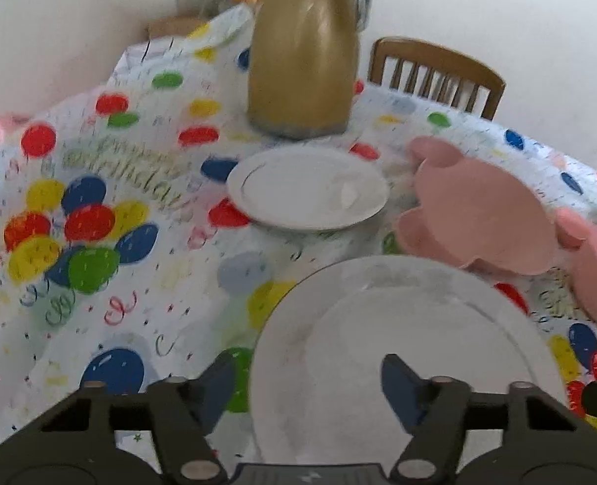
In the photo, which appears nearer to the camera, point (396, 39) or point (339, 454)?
point (339, 454)

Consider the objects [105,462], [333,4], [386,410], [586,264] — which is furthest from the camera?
[333,4]

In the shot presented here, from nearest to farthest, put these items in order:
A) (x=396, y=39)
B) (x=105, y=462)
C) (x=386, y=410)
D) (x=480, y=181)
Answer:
(x=105, y=462)
(x=386, y=410)
(x=480, y=181)
(x=396, y=39)

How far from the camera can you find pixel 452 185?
40.3 centimetres

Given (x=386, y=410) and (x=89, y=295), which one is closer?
(x=386, y=410)

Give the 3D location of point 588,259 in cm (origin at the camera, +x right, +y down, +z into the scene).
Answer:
(27.6, 1.0, 27.2)

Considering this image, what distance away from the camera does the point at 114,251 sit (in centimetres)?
28.3

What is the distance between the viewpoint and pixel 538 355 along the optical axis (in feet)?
0.711

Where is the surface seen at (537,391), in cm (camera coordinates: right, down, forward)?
(6.6, 4.0, 8.0)

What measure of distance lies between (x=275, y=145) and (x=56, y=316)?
0.997 ft

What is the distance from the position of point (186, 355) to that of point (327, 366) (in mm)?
89

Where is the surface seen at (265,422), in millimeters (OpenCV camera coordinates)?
(-19, 99, 187)

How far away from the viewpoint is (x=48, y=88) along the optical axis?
0.494 metres

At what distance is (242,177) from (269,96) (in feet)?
0.439

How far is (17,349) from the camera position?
0.191 metres

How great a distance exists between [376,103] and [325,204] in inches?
12.37

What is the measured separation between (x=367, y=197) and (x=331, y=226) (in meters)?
0.061

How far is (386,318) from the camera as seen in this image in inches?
10.24

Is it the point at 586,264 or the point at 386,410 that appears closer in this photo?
the point at 386,410

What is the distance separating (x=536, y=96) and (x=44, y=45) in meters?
1.427

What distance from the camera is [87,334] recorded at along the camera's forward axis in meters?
0.225

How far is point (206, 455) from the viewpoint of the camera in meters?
0.061

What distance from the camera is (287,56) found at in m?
0.391
